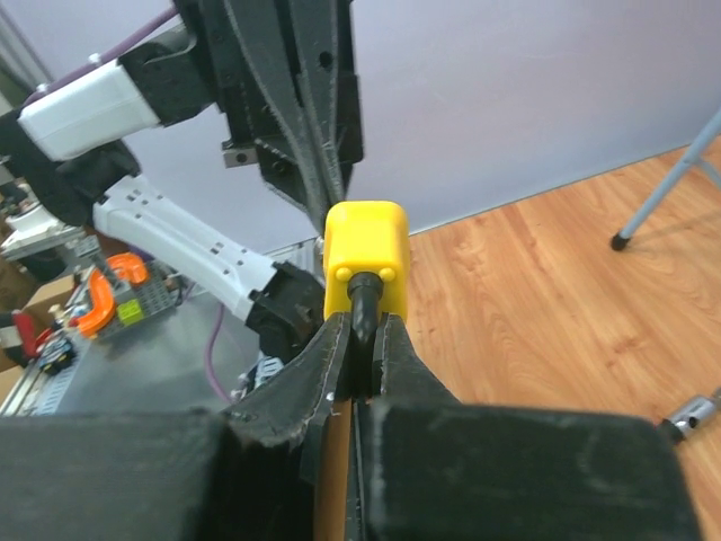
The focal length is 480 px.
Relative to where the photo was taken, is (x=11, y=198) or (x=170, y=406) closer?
(x=170, y=406)

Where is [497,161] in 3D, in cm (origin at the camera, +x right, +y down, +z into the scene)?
(22.9, -18.2, 79.9)

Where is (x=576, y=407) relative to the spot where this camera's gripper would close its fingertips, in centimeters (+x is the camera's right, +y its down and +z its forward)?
(21.3, 11.7, 31.7)

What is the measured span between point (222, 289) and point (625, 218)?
1.747 ft

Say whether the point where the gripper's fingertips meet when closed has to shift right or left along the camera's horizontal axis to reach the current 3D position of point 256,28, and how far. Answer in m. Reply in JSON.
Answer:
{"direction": "left", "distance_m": 0.046}

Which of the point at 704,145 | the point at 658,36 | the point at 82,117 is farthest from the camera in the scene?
the point at 658,36

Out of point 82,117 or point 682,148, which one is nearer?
point 82,117

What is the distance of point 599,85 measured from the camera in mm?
735

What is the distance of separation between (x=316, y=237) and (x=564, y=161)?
1.477ft

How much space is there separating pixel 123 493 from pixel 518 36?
30.89 inches

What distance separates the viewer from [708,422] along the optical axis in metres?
0.407

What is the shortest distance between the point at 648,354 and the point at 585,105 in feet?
1.466

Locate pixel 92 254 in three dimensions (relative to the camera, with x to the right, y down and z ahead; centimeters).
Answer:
(-42.4, -2.6, 77.9)

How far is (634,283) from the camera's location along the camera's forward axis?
0.556 m

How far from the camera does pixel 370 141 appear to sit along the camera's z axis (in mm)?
767

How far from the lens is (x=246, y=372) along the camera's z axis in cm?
66.1

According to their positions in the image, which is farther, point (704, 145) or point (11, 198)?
point (11, 198)

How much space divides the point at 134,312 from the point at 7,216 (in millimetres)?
714

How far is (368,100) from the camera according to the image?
728 mm

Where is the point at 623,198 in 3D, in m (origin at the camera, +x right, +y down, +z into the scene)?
(0.378, -0.103, 0.677)

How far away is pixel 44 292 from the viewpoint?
1.113 meters

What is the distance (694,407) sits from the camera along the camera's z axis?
0.408 meters

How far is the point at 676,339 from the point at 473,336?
212 mm

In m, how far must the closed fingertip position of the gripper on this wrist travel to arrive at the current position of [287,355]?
0.409

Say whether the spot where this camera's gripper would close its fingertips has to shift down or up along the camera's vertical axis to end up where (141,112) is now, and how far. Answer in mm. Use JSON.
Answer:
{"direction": "up", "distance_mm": 141}

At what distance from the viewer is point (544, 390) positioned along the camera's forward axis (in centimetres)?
49.2

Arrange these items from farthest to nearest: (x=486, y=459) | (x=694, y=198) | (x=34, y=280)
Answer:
1. (x=34, y=280)
2. (x=694, y=198)
3. (x=486, y=459)
